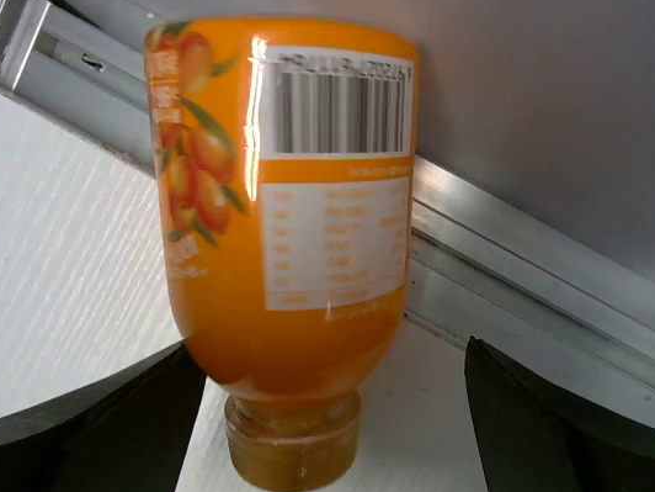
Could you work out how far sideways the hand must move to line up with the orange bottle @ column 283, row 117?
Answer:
Best guess: 8 millimetres to the left.
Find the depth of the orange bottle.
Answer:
That's 92 millimetres.
